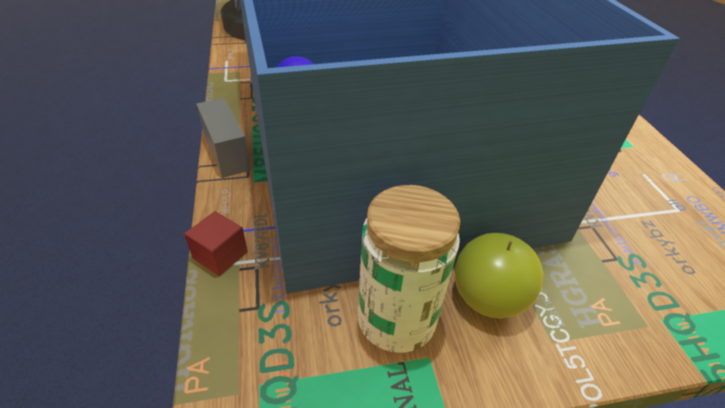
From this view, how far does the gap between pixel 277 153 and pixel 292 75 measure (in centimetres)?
5.8

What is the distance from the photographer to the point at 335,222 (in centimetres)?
37.1

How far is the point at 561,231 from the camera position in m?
0.46

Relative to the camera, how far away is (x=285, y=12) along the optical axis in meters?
0.64

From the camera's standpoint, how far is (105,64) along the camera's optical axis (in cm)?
213.5

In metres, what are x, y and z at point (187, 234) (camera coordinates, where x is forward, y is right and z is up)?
(0.419, -0.160, -0.028)

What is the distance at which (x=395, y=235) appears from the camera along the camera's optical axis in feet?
0.98

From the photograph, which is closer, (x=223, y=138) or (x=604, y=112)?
(x=604, y=112)

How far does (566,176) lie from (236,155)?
0.35 meters

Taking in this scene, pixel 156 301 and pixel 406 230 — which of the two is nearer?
pixel 406 230

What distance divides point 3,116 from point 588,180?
85.04 inches

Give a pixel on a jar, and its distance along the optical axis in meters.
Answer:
(405, 265), 0.302 meters

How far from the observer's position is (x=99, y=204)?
4.836 ft

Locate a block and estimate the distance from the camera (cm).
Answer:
[216,243], 41.2 cm

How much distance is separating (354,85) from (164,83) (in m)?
2.00

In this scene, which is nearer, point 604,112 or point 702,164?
point 604,112

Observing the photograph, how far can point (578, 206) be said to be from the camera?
0.44 meters

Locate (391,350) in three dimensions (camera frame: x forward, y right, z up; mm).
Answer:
(375, 24, -120)

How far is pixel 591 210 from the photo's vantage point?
1.699 ft
